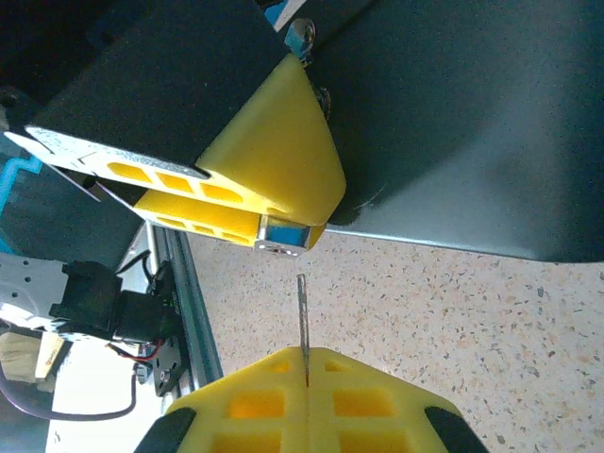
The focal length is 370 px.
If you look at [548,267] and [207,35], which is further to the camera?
[548,267]

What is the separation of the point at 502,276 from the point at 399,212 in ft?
0.458

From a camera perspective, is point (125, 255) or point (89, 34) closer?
point (89, 34)

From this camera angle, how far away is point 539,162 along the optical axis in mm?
64

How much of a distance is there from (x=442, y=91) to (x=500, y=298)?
15.3cm

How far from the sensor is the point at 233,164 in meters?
0.079

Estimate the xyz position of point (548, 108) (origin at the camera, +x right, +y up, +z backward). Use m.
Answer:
(0.043, 0.021, -0.063)

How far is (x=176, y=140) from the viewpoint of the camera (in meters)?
0.077

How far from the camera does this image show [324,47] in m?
0.119

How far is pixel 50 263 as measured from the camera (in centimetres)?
39.7

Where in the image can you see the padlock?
(286, 236)

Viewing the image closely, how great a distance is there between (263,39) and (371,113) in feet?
0.114

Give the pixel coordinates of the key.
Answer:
(302,315)

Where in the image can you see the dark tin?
[453,124]

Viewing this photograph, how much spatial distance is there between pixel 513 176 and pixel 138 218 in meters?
0.794

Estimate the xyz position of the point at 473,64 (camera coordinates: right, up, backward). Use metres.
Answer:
(0.035, 0.035, -0.076)

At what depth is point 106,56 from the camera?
2.99 inches

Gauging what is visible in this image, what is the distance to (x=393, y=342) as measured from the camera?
0.782 ft

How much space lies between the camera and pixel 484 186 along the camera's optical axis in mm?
73

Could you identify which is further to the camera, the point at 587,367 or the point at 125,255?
the point at 125,255
